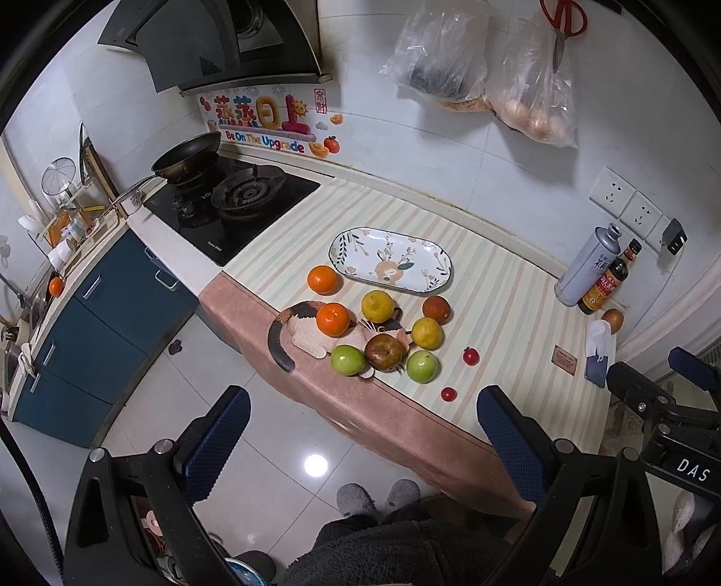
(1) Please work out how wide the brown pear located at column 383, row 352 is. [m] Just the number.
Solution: 0.064
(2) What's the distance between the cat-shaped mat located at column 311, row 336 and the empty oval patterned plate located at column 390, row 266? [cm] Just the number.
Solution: 23.1
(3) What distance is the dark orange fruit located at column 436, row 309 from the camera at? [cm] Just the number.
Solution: 50.5
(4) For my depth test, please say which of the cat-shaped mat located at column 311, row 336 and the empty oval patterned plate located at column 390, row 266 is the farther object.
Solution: empty oval patterned plate
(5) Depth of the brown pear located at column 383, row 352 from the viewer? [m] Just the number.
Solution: 0.454
